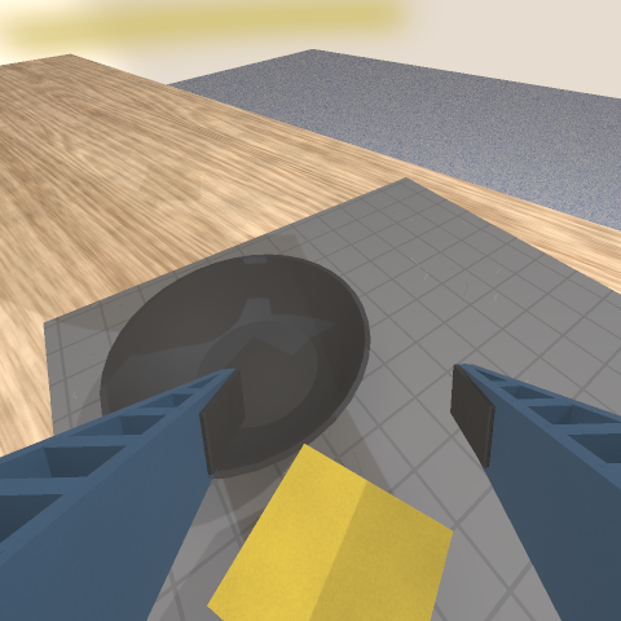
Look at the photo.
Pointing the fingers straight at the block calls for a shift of 0.4 centimetres to the left and 4.2 centimetres down.
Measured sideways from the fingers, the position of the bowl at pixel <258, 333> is 6.2 centimetres to the left.
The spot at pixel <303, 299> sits 12.3 centimetres from the gripper's fingertips.
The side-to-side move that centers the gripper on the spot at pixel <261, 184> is 9.9 centimetres to the left.
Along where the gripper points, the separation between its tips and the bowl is 11.2 centimetres.
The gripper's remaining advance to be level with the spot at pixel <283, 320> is 11.9 centimetres.
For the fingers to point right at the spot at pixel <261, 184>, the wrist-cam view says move up.
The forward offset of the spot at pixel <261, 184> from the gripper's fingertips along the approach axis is 29.4 centimetres.
